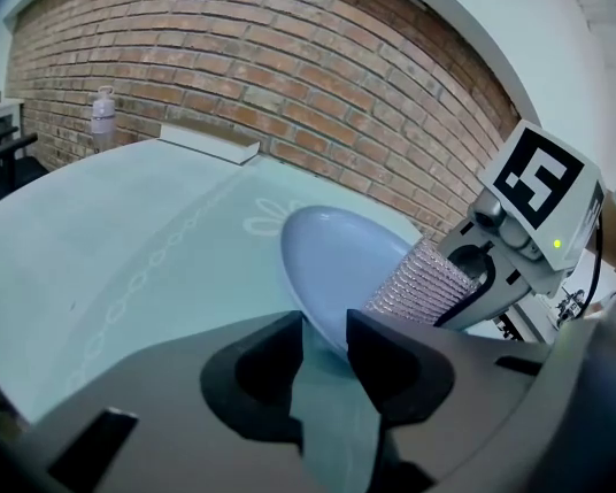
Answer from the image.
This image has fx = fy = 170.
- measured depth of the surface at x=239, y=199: 249 millimeters
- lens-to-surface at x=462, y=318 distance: 119 millimeters
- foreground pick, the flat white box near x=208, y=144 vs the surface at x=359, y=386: the surface at x=359, y=386
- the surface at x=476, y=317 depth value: 109 millimeters
